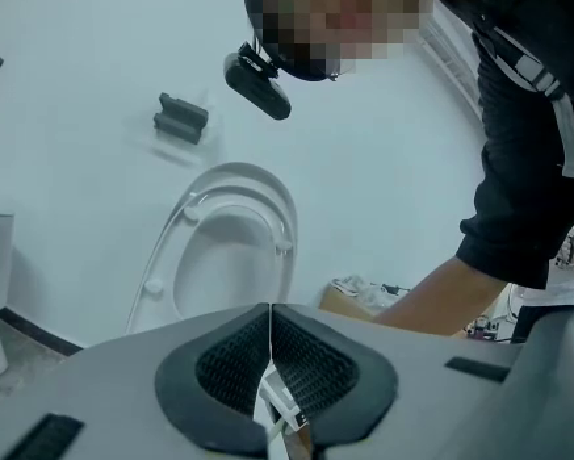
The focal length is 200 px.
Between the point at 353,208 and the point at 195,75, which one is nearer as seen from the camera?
the point at 195,75

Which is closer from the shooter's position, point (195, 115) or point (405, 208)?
point (195, 115)

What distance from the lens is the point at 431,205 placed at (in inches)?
48.42

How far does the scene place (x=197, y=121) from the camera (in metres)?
0.56

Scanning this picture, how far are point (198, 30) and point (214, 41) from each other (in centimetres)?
8.8

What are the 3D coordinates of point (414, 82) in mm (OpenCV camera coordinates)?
(931, -1007, 1054)

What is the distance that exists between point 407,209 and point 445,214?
0.55m

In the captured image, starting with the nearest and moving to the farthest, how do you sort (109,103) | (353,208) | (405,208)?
(109,103) < (353,208) < (405,208)

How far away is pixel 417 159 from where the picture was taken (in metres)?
1.11

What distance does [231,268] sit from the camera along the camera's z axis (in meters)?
0.54

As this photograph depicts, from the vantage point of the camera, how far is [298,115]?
29.54 inches

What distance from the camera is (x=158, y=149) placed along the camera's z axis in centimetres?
57.1

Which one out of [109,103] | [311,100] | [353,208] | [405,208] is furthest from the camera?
[405,208]

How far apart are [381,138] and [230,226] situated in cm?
93.1

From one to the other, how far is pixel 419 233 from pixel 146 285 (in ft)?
4.73

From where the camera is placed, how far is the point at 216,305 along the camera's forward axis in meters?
0.52

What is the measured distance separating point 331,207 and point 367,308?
1.509 feet

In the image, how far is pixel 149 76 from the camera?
0.50 metres

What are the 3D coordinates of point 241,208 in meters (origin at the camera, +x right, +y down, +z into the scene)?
(-0.129, -0.060, 0.545)

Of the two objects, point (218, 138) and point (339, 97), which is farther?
point (339, 97)

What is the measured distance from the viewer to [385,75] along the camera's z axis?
0.93m

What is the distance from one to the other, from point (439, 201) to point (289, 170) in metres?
1.22

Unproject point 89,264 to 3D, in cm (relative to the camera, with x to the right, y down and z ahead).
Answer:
(-69.1, 14.7, 51.4)
